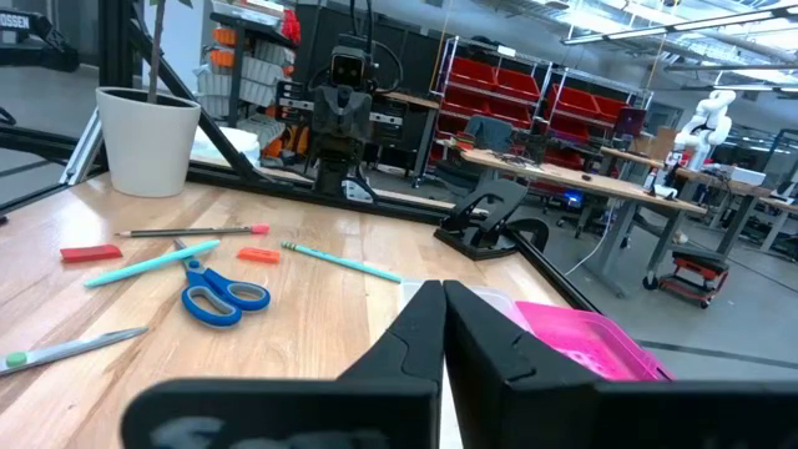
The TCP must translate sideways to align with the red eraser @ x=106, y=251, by 321 mm left.
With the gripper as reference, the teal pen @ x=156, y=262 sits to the left.
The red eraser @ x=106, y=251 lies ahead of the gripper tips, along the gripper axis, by 288 mm.
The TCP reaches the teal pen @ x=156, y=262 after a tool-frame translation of 268 mm left, 127 mm down and 284 mm forward.
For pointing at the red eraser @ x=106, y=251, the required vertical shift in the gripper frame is down.
